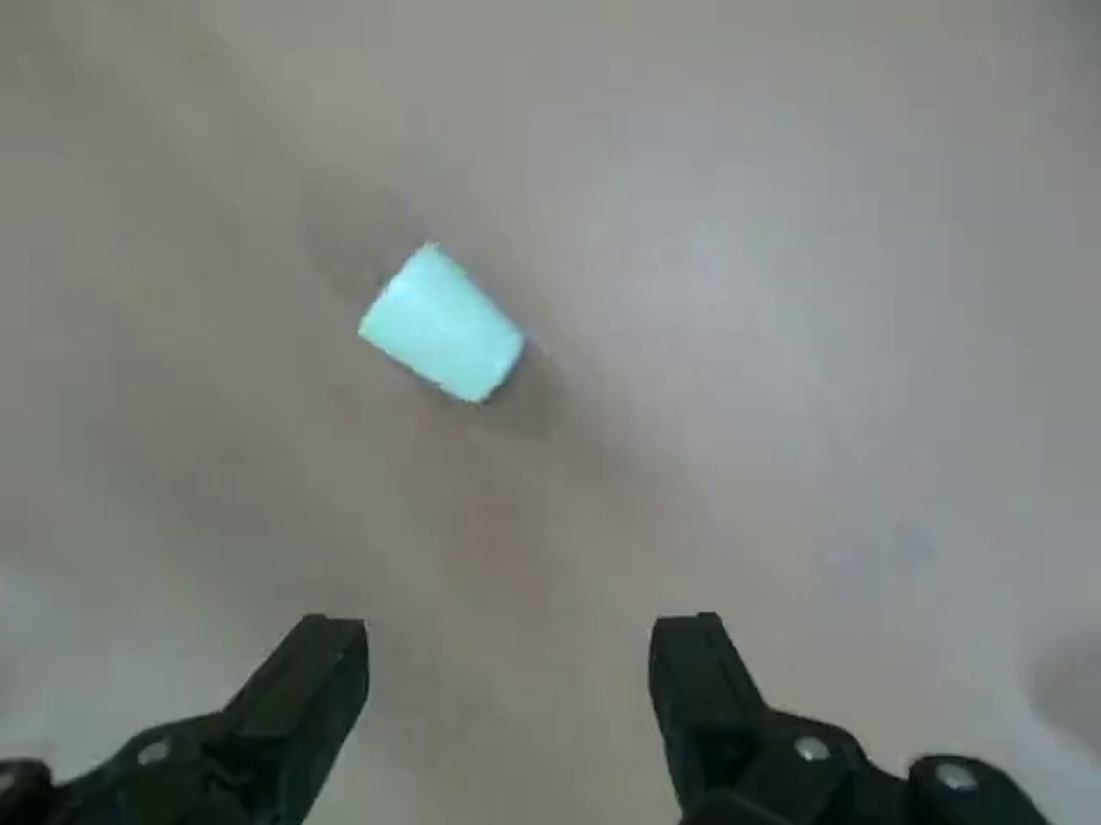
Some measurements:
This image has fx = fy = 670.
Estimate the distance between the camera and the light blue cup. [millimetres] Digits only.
388
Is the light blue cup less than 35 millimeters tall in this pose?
No.
